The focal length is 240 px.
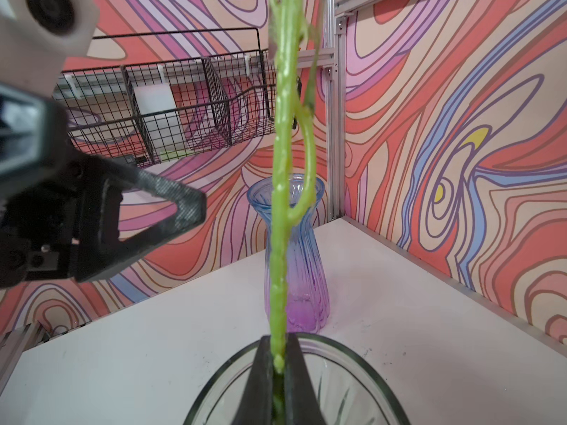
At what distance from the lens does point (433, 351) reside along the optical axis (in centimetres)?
33.3

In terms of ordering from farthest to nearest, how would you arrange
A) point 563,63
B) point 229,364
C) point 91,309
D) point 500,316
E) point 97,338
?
1. point 91,309
2. point 97,338
3. point 500,316
4. point 563,63
5. point 229,364

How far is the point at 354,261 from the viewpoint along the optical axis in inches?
20.07

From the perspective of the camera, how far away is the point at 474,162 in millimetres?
385

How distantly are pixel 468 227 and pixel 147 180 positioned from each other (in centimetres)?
48.9

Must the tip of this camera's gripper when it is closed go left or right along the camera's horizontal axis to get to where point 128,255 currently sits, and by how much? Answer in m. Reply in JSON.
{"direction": "left", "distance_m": 0.082}

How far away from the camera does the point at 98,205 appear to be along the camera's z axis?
0.438 ft

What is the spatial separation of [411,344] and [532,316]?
196mm

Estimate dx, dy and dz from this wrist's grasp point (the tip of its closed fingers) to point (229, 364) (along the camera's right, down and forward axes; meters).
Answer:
(-0.024, 0.013, 0.010)

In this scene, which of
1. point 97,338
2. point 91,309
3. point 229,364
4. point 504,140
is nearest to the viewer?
point 229,364

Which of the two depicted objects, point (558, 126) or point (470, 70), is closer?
point (558, 126)

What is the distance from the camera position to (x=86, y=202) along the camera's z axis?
136mm

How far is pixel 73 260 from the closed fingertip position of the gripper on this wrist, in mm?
127

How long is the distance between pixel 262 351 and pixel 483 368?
0.378 m

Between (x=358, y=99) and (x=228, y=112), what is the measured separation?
0.987 ft

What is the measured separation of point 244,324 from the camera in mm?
401

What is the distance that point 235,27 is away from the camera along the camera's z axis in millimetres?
452

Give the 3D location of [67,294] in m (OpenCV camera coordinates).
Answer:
(-0.440, 0.155, 0.478)

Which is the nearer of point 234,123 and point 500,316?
point 500,316

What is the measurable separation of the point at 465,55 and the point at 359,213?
1.235ft

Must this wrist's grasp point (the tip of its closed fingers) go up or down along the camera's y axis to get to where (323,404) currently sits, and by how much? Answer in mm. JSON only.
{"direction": "down", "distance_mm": 27}

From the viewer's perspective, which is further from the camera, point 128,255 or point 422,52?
point 422,52

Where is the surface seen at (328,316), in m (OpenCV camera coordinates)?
(0.075, 0.161, 0.398)

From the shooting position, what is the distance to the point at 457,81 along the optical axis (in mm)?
376

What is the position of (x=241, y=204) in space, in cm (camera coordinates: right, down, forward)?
(-10.4, -1.8, 58.3)

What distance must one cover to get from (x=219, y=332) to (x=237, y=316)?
37 mm

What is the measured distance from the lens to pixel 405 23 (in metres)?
0.414
